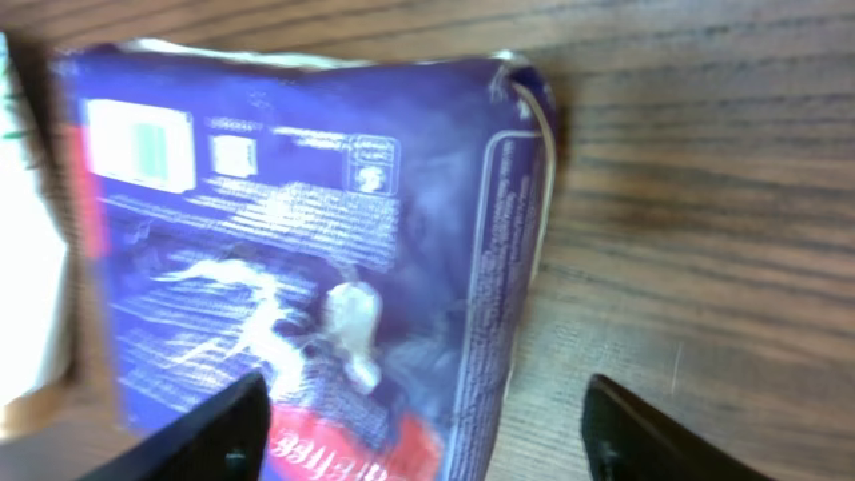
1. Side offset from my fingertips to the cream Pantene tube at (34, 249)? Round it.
Left 0.20m.
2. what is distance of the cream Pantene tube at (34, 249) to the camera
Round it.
0.22m.
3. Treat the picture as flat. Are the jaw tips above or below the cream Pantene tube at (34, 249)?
Below.
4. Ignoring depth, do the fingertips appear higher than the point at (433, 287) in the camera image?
No.
